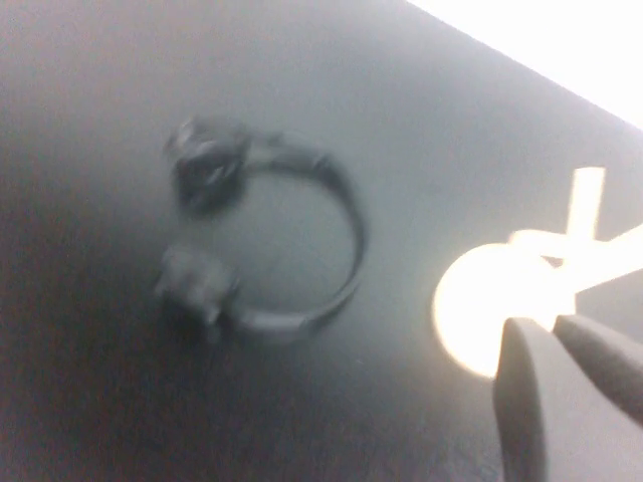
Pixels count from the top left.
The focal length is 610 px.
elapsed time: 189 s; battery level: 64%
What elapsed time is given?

The elapsed time is 189 s.

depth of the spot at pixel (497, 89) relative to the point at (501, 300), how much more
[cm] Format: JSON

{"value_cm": 12.6}

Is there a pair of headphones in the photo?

Yes, there is.

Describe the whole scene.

A blurry view shows black headphones lying on a dark, flat surface. To the right is a very bright, pale round object with strip-like parts, and grey gripper fingers reach in at the lower right. The top right corner is washed out in white.

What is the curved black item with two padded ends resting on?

It is resting on a dark, flat surface.

